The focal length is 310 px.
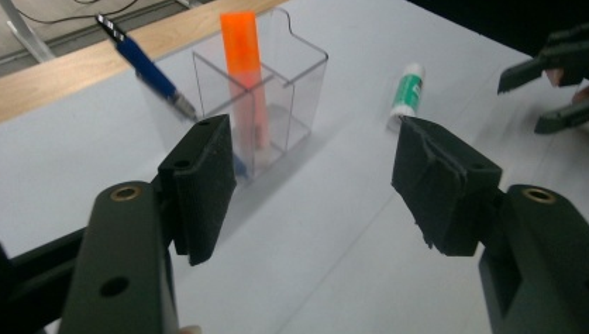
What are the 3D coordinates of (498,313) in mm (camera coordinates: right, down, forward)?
(46, 33, 68)

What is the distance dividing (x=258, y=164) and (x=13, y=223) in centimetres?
18.3

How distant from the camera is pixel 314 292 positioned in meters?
0.21

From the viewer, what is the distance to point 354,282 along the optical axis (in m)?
0.22

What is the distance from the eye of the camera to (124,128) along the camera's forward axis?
285mm

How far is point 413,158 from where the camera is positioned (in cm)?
10.0

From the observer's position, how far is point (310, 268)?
22.3 cm

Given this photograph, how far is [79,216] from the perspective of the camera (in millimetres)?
230

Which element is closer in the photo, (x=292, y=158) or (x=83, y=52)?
(x=292, y=158)

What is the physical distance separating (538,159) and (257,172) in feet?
0.95

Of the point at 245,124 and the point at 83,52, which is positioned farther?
the point at 83,52

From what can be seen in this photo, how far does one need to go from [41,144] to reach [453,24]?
0.56 m

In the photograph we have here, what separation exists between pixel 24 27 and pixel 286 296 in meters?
1.69

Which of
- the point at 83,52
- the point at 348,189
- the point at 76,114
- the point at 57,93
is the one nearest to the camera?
the point at 348,189

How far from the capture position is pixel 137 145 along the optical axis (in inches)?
10.81

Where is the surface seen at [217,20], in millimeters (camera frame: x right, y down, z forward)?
(-113, -216, 450)

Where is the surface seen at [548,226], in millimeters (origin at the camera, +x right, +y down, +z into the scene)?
(54, 13, 64)

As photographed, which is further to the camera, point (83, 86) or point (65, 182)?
point (83, 86)

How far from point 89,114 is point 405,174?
30.3 cm

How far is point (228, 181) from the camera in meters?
0.11

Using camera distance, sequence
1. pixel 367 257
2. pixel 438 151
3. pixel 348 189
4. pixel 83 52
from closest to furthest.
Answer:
pixel 438 151, pixel 367 257, pixel 348 189, pixel 83 52

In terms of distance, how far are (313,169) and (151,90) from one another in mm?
147

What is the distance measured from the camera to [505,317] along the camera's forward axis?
6.5 cm
